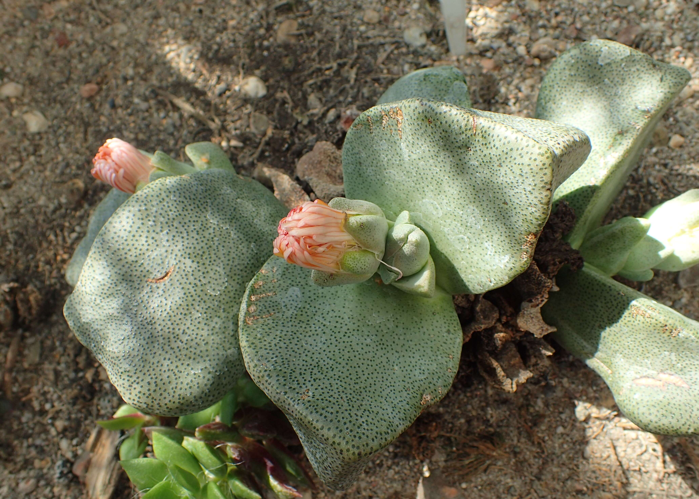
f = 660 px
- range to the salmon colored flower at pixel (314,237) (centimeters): 15.5
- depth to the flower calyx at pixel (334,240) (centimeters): 16.0
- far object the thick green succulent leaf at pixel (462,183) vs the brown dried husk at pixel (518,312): brown dried husk
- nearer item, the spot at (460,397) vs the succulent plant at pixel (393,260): succulent plant at pixel (393,260)
